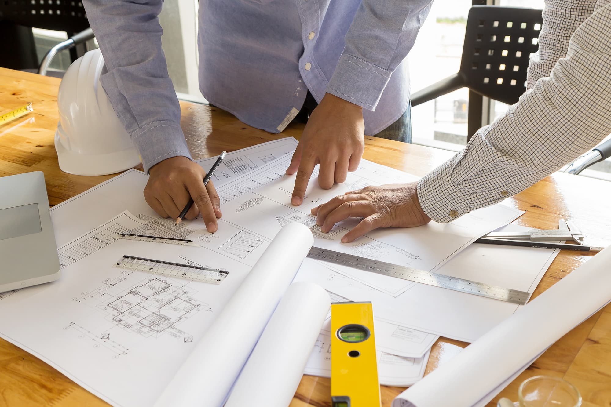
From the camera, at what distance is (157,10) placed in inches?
45.2

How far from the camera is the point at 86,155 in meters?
1.16

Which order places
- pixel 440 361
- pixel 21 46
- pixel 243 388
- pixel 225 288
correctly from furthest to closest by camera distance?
1. pixel 21 46
2. pixel 225 288
3. pixel 440 361
4. pixel 243 388

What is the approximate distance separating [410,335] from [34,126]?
1.26 metres

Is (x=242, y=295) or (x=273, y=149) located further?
(x=273, y=149)

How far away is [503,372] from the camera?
21.1 inches

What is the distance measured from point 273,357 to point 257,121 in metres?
0.93

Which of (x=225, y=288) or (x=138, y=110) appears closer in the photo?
(x=225, y=288)

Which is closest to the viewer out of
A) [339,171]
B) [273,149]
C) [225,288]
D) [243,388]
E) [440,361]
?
[243,388]

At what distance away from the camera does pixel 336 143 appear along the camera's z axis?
1046 millimetres

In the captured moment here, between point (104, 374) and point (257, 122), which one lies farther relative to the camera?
point (257, 122)

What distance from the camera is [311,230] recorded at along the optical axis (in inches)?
35.0

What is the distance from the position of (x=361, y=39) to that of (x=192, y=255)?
0.61 metres

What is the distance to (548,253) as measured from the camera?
808 millimetres

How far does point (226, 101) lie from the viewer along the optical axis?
1398mm

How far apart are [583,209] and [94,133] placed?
1.10 m

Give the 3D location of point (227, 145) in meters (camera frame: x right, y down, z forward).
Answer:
(-0.21, -0.15, 1.26)

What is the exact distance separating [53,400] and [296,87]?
0.95 m

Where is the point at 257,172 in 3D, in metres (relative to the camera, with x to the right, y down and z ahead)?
(-0.11, -0.08, 1.13)

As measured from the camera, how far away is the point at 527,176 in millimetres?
849

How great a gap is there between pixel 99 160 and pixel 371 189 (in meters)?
0.67

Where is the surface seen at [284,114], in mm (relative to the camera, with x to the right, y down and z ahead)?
(-58, -251, 1324)

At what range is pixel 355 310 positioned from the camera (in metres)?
0.62
